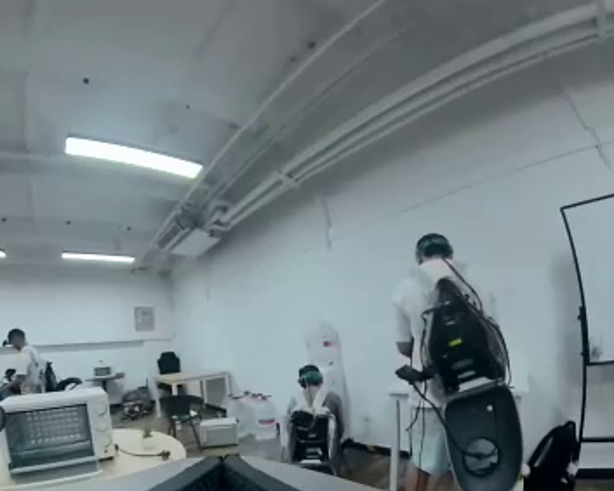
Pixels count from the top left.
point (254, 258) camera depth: 370 cm.
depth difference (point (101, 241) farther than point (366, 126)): 151 cm.
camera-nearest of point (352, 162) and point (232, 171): Point (352, 162).
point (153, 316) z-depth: 491 cm.
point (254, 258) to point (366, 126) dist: 218 cm.
